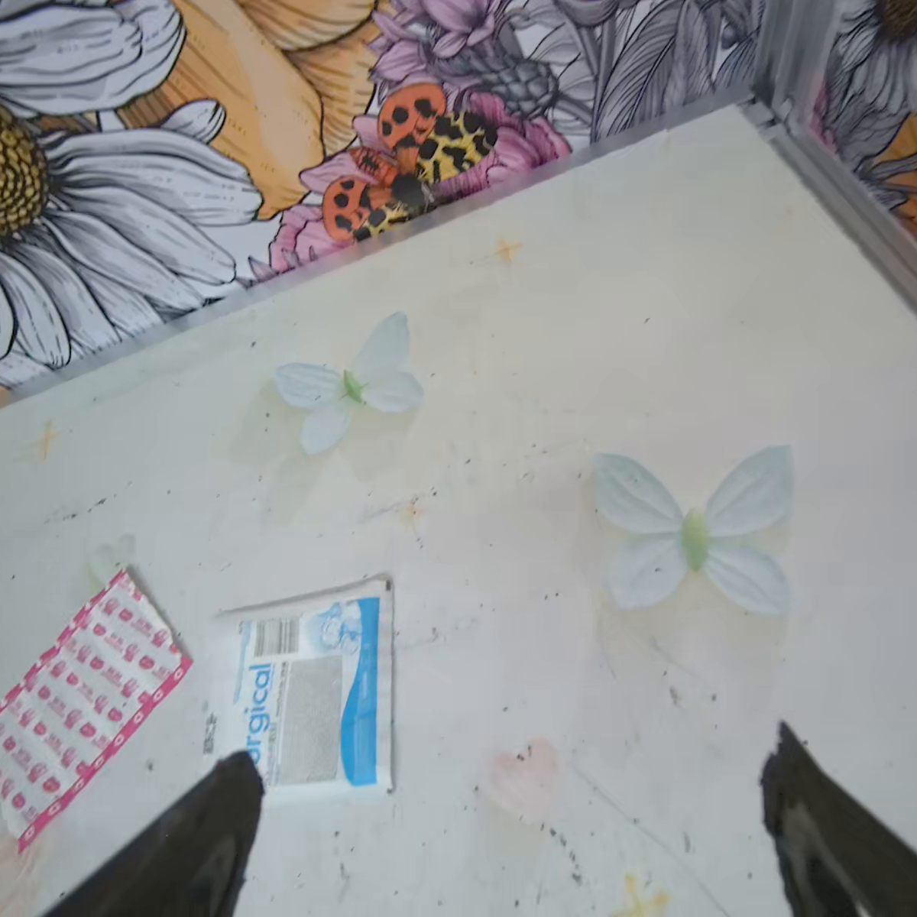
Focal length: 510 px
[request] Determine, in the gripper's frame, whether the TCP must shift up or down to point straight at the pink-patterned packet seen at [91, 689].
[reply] down
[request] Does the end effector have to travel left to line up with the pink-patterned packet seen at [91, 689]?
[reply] yep
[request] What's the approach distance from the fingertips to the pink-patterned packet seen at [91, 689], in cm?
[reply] about 15.8 centimetres
